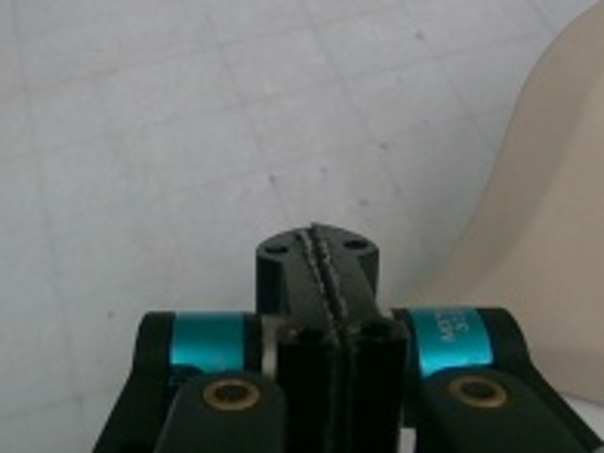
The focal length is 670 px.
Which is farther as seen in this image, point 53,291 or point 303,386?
point 53,291

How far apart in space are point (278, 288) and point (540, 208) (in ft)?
0.147

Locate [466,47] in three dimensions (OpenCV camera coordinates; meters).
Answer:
(0.039, -0.043, 0.167)

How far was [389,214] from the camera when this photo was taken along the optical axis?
5.47 inches

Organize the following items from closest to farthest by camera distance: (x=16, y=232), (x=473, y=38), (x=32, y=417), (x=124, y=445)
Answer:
1. (x=124, y=445)
2. (x=32, y=417)
3. (x=16, y=232)
4. (x=473, y=38)

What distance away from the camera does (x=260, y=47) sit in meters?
0.165

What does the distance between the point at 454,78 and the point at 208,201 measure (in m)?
0.066

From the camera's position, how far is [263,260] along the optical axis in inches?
3.50

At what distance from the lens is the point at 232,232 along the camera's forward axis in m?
0.135

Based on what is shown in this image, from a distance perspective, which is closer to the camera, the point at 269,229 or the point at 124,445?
the point at 124,445

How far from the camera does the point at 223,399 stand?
6.4 centimetres

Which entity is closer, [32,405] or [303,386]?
[303,386]

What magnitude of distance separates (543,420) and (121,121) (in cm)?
11.6

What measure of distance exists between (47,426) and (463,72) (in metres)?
0.119

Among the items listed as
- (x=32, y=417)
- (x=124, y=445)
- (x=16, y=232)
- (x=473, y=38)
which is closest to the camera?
(x=124, y=445)

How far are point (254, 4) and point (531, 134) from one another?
0.091 m

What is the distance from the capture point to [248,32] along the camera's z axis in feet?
0.551

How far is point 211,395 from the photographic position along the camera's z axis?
0.208 ft

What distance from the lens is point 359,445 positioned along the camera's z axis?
0.073m

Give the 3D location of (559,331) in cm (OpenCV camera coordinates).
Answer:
(4.0, 1.7, 10.9)

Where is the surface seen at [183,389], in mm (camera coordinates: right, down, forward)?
(-12, 16, 64)

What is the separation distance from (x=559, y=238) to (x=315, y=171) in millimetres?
54

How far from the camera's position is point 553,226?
0.108 meters
